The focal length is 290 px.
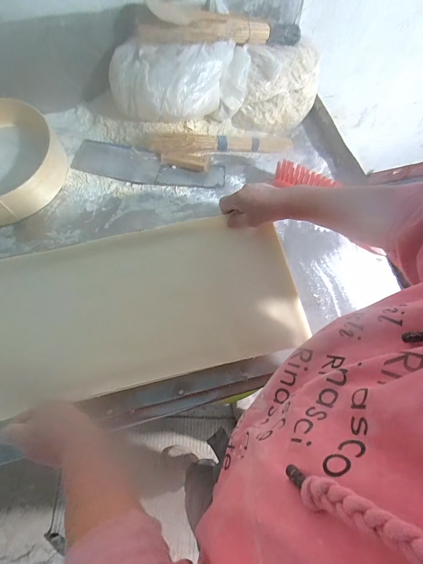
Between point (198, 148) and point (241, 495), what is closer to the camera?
point (241, 495)

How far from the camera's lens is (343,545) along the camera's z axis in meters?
0.126

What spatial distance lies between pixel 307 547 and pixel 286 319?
351 mm

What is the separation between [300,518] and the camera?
0.147 m

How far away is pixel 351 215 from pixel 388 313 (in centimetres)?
23.1

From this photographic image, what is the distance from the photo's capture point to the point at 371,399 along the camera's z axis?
172 mm

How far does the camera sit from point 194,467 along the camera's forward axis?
1.011 metres

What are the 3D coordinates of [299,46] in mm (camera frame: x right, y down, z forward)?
(210, -562, 689)

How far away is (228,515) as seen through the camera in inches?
7.39

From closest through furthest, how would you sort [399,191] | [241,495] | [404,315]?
1. [241,495]
2. [404,315]
3. [399,191]

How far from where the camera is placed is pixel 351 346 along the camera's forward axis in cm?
25.1

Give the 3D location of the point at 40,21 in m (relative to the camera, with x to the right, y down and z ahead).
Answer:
(-0.352, -0.537, 0.594)

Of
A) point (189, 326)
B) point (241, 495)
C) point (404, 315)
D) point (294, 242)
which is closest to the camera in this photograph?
point (241, 495)

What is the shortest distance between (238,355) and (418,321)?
0.286m

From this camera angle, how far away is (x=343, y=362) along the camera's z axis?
247 mm

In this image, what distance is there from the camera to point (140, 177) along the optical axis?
68.7cm

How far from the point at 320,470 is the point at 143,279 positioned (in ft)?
1.268

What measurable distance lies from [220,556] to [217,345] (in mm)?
301

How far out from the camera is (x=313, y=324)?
1.864ft

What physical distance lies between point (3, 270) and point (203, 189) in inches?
17.48

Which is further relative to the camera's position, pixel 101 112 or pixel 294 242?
pixel 101 112

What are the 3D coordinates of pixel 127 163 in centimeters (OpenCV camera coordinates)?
(-20.3, -28.6, 69.7)

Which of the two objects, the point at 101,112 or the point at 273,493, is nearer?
the point at 273,493
